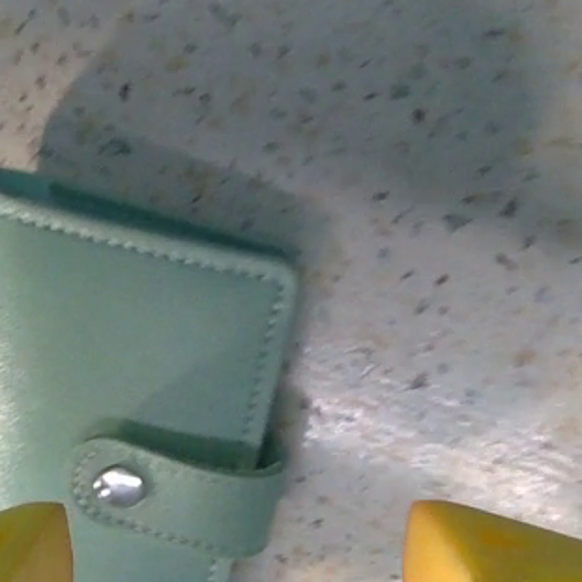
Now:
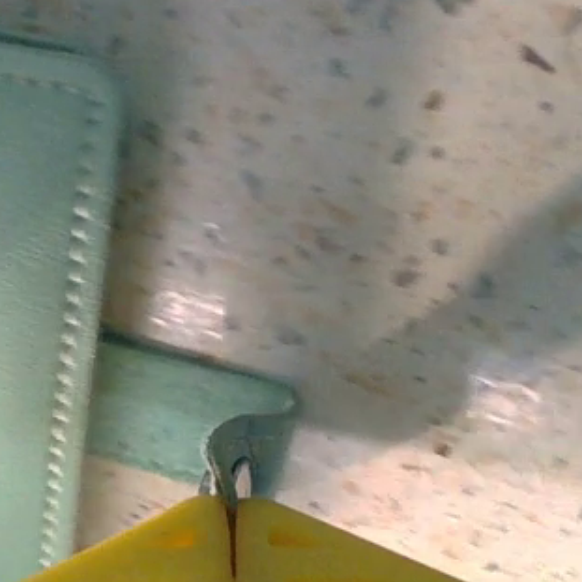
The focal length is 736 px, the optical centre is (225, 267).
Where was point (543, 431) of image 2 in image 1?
[506, 495]
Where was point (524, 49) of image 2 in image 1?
[498, 255]
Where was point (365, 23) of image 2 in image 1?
[403, 230]
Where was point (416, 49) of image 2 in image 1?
[432, 248]
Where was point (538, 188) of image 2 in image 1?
[505, 337]
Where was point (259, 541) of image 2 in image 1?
on the gripper
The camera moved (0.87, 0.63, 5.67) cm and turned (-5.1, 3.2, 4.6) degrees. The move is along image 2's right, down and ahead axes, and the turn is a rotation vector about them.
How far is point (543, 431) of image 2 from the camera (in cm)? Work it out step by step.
Match in image 1: (506, 495)
Lens distortion: small
With the camera's turn undone = (506, 495) rotated by (5.1, -3.2, -4.6) degrees = (468, 401)
Parallax in x = 468 − 543 = -75 px
Pixels from centre = 468 − 225 = 243 px
Depth = (focal length × move right − pixels from centre × move ahead) ÷ parallax = (736 × 0.87 − 243 × 5.67) ÷ (-75) = (640.32 − 1377.81) ÷ (-75) = -737.49 ÷ (-75) = 9.8 cm
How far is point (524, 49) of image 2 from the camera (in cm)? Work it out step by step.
Match in image 1: (498, 255)
Lens distortion: small
With the camera's turn undone = (498, 255) rotated by (5.1, -3.2, -4.6) degrees = (449, 170)
Parallax in y = 170 − 49 = 121 px
Pixels from centre = 170 − 267 = -97 px
Depth = (focal length × move down − pixels from centre × move ahead) ÷ parallax = (736 × 0.63 − (-97) × 5.67) ÷ 121 = (463.68 − (-549.99)) ÷ 121 = 1013.67 ÷ 121 = 8.4 cm
